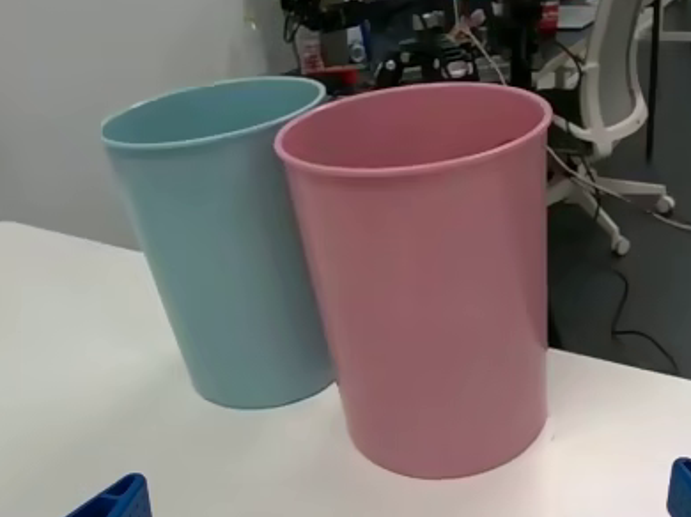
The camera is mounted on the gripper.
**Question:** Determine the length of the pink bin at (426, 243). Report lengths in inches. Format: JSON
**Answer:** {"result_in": 10.5}

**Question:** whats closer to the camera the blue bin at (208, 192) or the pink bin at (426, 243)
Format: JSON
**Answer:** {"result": "pink bin"}

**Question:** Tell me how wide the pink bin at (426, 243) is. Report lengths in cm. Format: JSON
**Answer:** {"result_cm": 14.1}

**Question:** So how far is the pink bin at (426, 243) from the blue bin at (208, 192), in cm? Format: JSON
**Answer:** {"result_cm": 16.6}

